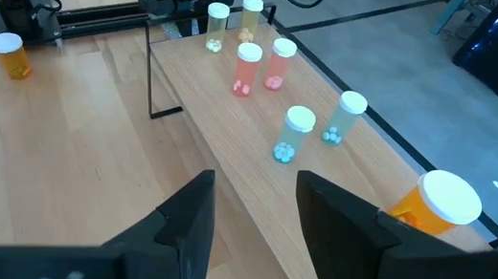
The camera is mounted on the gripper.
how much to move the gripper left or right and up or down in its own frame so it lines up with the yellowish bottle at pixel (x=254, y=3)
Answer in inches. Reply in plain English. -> In the gripper's own frame, pointing the fingers straight at the yellowish bottle at pixel (x=254, y=3) calls for a shift of 1.2 inches to the right and 3.2 inches up.
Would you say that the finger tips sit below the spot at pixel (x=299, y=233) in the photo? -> No.
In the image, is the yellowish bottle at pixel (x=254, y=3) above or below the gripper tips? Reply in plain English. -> In the image, the yellowish bottle at pixel (x=254, y=3) is above the gripper tips.
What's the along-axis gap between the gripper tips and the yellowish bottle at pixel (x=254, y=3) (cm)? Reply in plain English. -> For the fingertips to be even with the yellowish bottle at pixel (x=254, y=3), the arm must advance 35.2 centimeters.
